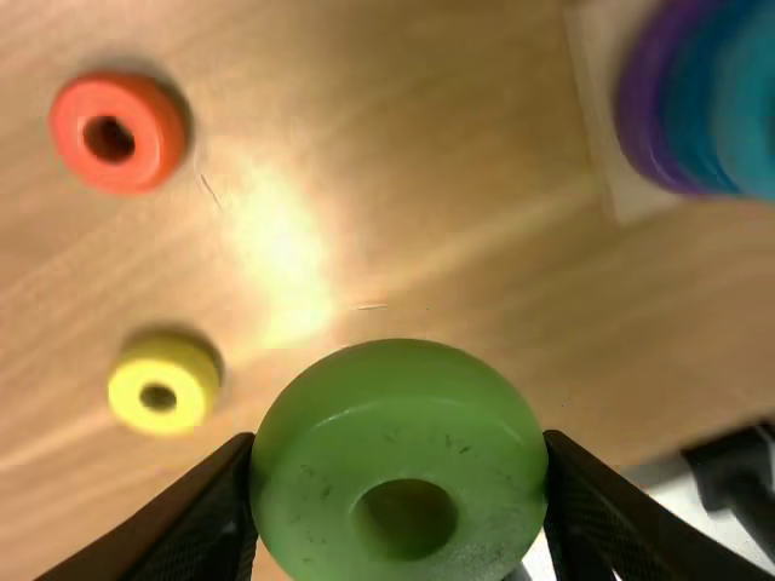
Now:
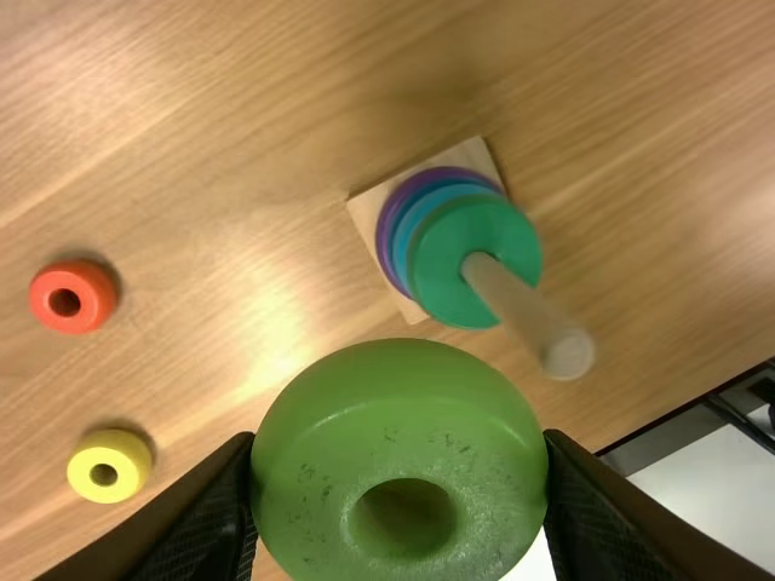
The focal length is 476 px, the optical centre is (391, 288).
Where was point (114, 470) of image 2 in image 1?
[172, 391]
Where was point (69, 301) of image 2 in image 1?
[115, 139]
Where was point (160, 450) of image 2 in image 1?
[229, 368]
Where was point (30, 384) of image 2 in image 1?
[53, 265]
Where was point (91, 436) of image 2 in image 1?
[140, 344]
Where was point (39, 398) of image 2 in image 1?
[65, 287]
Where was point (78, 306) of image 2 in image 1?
[129, 149]
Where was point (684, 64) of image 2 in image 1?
out of view
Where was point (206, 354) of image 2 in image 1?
[307, 242]
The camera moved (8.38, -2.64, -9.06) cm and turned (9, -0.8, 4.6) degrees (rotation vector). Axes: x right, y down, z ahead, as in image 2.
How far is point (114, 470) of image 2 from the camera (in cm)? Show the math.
In image 1: (172, 391)
Lens distortion: small
With the camera's turn undone = (172, 391) rotated by (-9, 0.8, -4.6) degrees = (181, 490)
Parallax in x = 181 - 114 = 67 px
Pixels from centre = 181 - 391 = -210 px
Depth = (focal length * move right - pixels from centre * move ahead) / parallax = (476 * 8.38 - (-210) * (-9.06)) / 67 = (3988.88 - 1902.6) / 67 = 2086.28 / 67 = 31.1 cm
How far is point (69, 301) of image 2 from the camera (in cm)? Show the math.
In image 1: (115, 139)
Lens distortion: small
With the camera's turn undone = (115, 139) rotated by (-9, 0.8, -4.6) degrees = (125, 240)
Parallax in y = 240 - 301 = -61 px
Pixels from centre = 240 - 288 = -48 px
Depth = (focal length * move down - pixels from centre * move ahead) / parallax = (476 * (-2.64) - (-48) * (-9.06)) / (-61) = (-1256.64 - 434.88) / (-61) = -1691.52 / (-61) = 27.7 cm
